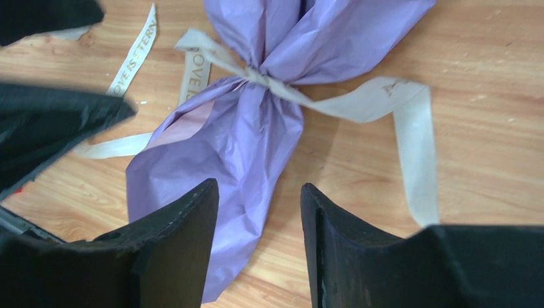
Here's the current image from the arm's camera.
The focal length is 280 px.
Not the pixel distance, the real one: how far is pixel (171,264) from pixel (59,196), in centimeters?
41 cm
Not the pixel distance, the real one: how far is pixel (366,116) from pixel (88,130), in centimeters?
16 cm
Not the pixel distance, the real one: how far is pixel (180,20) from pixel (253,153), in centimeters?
18 cm
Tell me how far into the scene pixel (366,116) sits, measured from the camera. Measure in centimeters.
19 cm
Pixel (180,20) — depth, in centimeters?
28 cm
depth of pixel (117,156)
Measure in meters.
0.33 m
